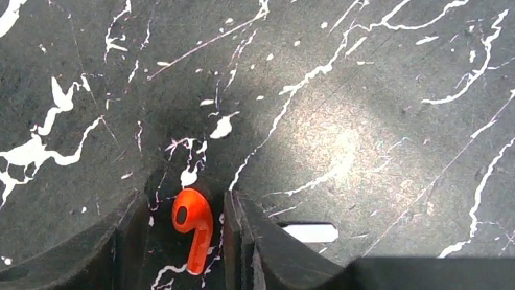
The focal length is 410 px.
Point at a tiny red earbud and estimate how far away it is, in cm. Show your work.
Pixel: (191, 210)
Endpoints: (192, 188), (192, 273)
Size in pixels = 273 − 188 = 85 px
Real size ≈ 3.2 cm
Distance = focal length × real size / size in pixels = 410 × 3.2 / 85 = 15.4 cm
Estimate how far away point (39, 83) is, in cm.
15.7
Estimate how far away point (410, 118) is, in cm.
14.5
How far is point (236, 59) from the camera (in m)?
0.149
